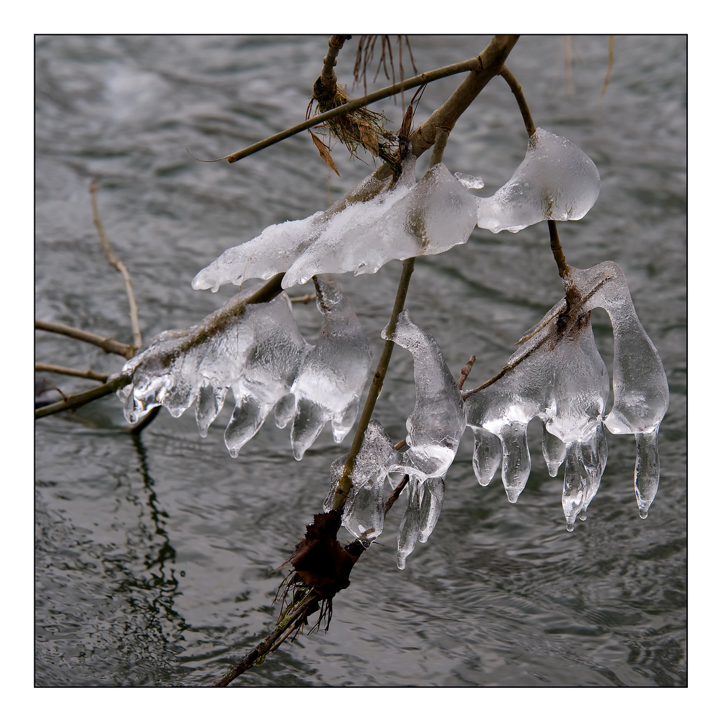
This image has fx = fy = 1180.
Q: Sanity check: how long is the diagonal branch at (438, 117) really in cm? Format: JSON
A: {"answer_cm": 20.2}
